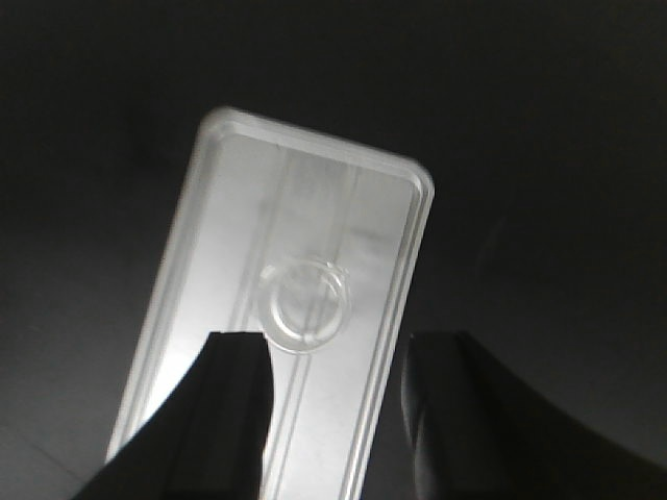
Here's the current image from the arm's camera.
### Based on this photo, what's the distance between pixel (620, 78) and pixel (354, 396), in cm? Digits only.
27.4

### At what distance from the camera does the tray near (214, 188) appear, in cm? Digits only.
33.6

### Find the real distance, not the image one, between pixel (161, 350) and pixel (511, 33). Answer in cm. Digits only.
31.0

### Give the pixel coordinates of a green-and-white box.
Can't see any green-and-white box

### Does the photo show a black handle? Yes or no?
No

